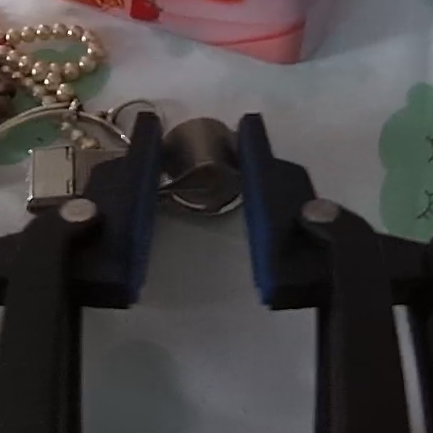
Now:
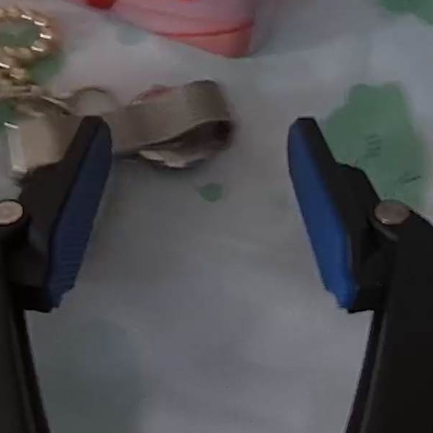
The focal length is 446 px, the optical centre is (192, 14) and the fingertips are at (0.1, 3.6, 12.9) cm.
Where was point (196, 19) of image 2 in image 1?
[244, 24]
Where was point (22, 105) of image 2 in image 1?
[65, 122]
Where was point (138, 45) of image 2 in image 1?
[186, 56]
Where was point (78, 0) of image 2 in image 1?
[124, 13]
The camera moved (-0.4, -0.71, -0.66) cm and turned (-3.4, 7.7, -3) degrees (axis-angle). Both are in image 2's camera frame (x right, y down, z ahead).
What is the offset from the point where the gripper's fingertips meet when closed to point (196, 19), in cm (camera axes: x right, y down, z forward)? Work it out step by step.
In image 1: (244, 24)
Lens distortion: small
Without the rotation = (244, 24) rotated by (3.4, -7.7, 3) degrees = (184, -1)
Shift in y = -1 − 19 = -20 px
Pixels from centre = -1 − 14 = -15 px
Depth = (focal length × move down − pixels from centre × move ahead) / shift = (446 × (-0.71) − (-15) × (-0.66)) / (-20) = (-316.66 − 9.9) / (-20) = -326.56 / (-20) = 16.3 cm
Right of the camera = (x − centre x) × depth / focal length = (196 − 192) × 16.3 / 446 = 0.1 cm
Down from the camera = (y − centre y) × depth / focal length = (19 − 14) × 16.3 / 446 = 0.2 cm
Offset = (right, down, depth) − fingertips = (0.1, 0.2, 16.3) − (0.1, 3.6, 12.9) = (0.0, -3.4, 3.4) cm
Would the fingertips close on that exact spot? no
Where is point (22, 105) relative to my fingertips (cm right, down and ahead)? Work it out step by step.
In image 1: (65, 122)
Lens distortion: too large to triangulate
Estimated depth ≈ 15.1 cm
Right of the camera ≈ -6.2 cm
Down from the camera ≈ 3.3 cm
Offset = (right, down, depth) − fingertips = (-6.2, 3.3, 15.1) − (0.1, 3.6, 12.9) = (-6.3, -0.3, 2.2) cm
Would the fingertips close on that exact spot? no
